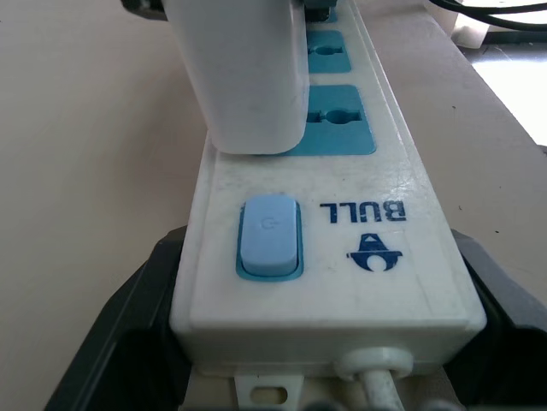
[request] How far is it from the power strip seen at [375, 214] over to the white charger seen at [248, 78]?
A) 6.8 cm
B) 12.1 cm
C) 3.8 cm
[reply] C
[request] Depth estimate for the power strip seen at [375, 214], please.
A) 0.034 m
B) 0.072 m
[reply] B
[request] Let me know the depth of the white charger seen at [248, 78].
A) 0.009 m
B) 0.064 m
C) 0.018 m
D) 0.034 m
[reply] B
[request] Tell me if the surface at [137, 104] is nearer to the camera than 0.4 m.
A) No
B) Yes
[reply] B
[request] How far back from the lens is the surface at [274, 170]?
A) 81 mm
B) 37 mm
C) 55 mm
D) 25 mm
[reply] A
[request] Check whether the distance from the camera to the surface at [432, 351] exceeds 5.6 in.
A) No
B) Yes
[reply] A
